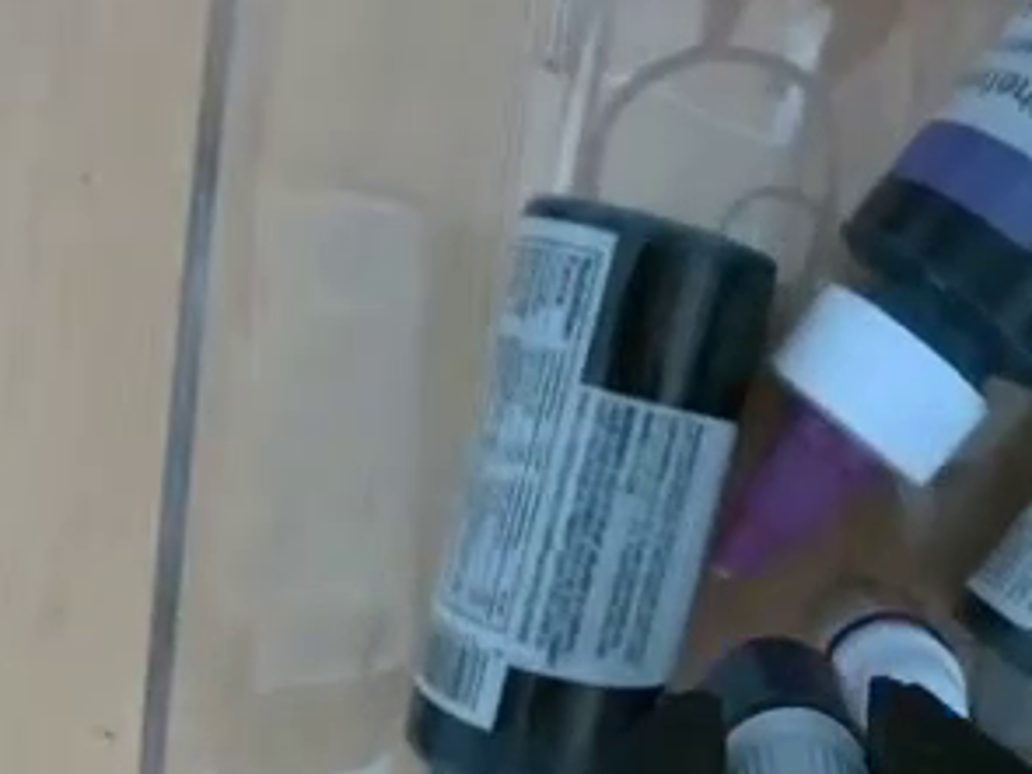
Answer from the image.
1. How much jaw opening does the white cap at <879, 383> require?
Maybe 1.5 cm.
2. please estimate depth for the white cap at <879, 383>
Around 14.3 cm.
